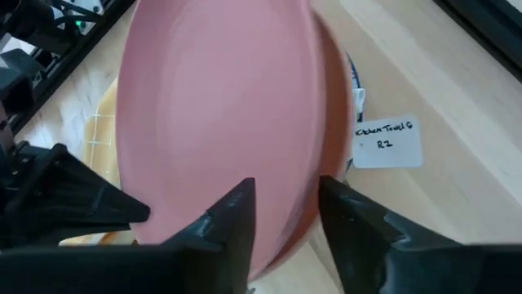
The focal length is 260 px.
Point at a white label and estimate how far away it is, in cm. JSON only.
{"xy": [387, 140], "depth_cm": 19.4}
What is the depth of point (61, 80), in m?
0.43
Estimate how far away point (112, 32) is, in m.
0.39
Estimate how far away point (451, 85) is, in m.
0.21
